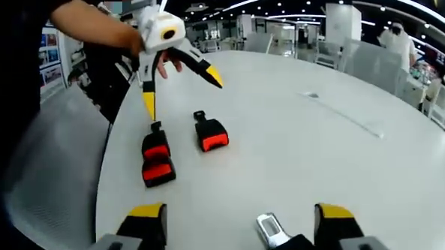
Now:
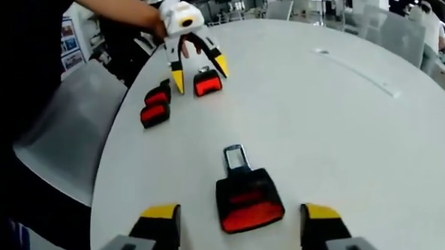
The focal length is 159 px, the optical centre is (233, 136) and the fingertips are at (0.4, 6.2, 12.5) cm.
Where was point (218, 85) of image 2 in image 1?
[225, 141]
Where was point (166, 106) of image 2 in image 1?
[169, 162]
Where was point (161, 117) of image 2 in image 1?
[168, 177]
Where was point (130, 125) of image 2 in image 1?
[125, 177]
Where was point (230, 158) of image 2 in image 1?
[264, 226]
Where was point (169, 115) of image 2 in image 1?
[175, 174]
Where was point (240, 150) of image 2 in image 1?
[273, 218]
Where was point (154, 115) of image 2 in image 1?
[161, 176]
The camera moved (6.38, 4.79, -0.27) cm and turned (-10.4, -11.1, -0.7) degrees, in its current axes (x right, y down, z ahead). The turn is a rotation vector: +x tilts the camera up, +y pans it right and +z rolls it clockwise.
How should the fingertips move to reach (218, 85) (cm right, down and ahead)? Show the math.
Same point in image 1: (225, 141)
Lens distortion: small
With the camera's turn undone = (225, 141) rotated by (10.4, 11.1, 0.7) degrees = (256, 112)
Shift in x = 256 - 218 = 38 px
Pixels from centre = 256 - 233 = 23 px
Depth = (focal length * move right - pixels from centre * move ahead) / shift = (159 * 6.38 - 23 * (-0.27)) / 38 = (1014.42 - (-6.21)) / 38 = 1020.63 / 38 = 26.9 cm
Right of the camera: about -2.7 cm
Down from the camera: about -8.8 cm
From the fingertips = (right, down, depth) - fingertips = (-2.7, -8.8, 26.9) - (0.4, 6.2, 12.5) = (-3.1, -15.0, 14.4) cm
Between the fingers? no
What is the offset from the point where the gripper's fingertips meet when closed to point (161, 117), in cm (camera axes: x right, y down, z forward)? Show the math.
Same point in image 1: (168, 177)
Lens distortion: small
With the camera's turn undone = (168, 177) rotated by (10.4, 11.1, 0.7) degrees = (203, 145)
Shift in x = 203 - 161 = 42 px
Pixels from centre = 203 - 233 = -30 px
Depth = (focal length * move right - pixels from centre * move ahead) / shift = (159 * 6.38 - (-30) * (-0.27)) / 42 = (1014.42 - 8.1) / 42 = 1006.32 / 42 = 24.0 cm
Right of the camera: about -11.8 cm
Down from the camera: about -3.0 cm
From the fingertips = (right, down, depth) - fingertips = (-11.8, -3.0, 24.0) - (0.4, 6.2, 12.5) = (-12.2, -9.2, 11.5) cm
Between the fingers? no
